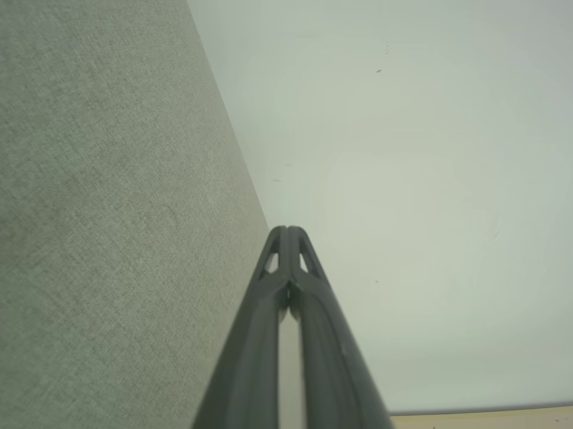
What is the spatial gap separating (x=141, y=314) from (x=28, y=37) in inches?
6.65

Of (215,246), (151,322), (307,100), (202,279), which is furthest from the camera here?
(307,100)

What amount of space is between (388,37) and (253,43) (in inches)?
9.44

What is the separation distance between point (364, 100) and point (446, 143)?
0.188 metres

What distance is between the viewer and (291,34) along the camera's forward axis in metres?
0.522

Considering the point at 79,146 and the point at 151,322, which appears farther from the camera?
the point at 151,322

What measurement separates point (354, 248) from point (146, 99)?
602 mm

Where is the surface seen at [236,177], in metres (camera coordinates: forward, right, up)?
(0.430, -0.073, 0.056)

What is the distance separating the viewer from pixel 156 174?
0.224m

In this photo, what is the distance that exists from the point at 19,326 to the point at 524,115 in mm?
687

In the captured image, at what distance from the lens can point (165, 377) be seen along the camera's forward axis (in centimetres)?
19.6

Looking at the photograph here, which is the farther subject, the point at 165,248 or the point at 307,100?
the point at 307,100

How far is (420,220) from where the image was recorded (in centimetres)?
66.9

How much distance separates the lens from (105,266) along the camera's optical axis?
6.48 inches

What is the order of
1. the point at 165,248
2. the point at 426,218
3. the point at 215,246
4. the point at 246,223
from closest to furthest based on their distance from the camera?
1. the point at 165,248
2. the point at 215,246
3. the point at 246,223
4. the point at 426,218

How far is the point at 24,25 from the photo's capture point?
13.9 cm

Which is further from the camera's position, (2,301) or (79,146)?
(79,146)

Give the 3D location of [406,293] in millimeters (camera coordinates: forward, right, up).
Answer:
(729, 305, -200)

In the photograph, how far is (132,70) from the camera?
0.222 meters

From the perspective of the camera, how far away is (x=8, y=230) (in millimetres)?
120

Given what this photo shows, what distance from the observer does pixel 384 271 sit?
0.720 metres

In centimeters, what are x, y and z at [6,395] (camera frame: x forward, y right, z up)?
(10.8, -11.8, -7.7)

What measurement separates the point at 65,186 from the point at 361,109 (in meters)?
0.544
